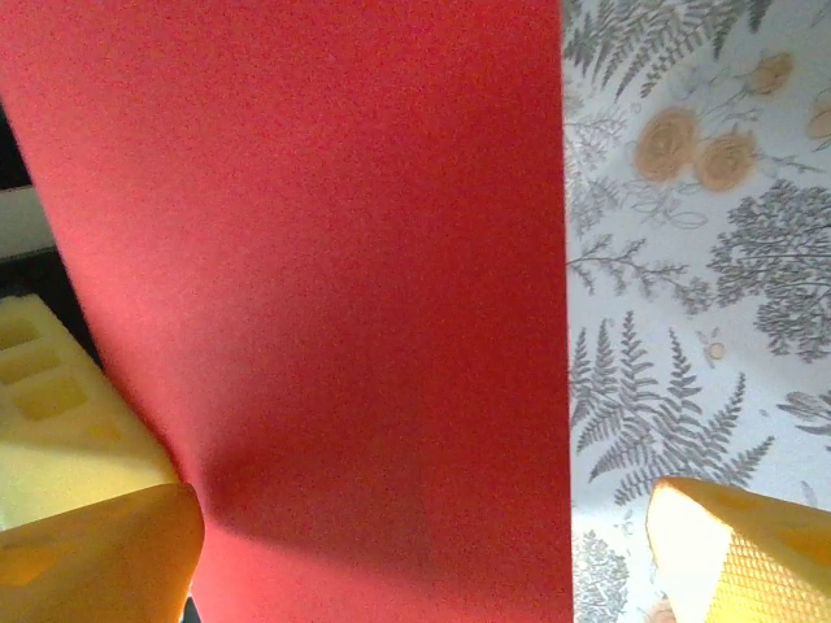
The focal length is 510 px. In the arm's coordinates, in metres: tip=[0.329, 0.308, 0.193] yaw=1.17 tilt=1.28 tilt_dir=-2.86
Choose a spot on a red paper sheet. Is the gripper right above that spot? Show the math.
Red paper sheet: pixel (301, 197)
Going straight down, the gripper lands at: (425, 504)
Gap right in the image ≈ 0.032 m, after correcting for the viewing angle (in raw pixels, the point is left of the landing spot)
Gap up in the image ≈ 0.037 m
Image right, in the arm's axes = (cos(yaw), sin(yaw)) = (cos(1.17), sin(1.17)) = (0.390, 0.921)
Image up, in the arm's axes = (-sin(yaw), cos(yaw)) = (-0.921, 0.390)
Move = gap right × image right + gap up × image up = 0.032 × (0.390, 0.921) + 0.037 × (-0.921, 0.390) = (-0.022, 0.044) m
New position = tip + move = (0.329, 0.308) + (-0.022, 0.044) = (0.307, 0.352) m
Length of the move = √((-0.022)² + 0.044²) = 0.049 m
Lined up (within 0.02 m)? 0.049 ≥ 0.02, so no
